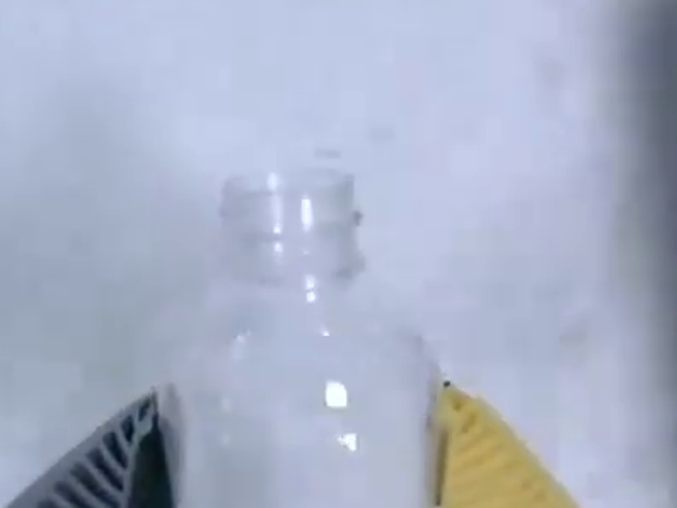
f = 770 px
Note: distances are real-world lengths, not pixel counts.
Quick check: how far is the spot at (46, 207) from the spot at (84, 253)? Around 14 mm, point to point.
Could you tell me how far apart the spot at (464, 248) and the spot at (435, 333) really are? It comes to 21 mm.
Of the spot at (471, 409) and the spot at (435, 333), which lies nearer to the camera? The spot at (471, 409) is closer.
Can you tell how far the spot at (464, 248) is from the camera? Maybe 180 mm.
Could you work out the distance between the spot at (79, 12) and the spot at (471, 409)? ~123 mm
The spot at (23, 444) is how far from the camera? Its depth is about 178 mm.
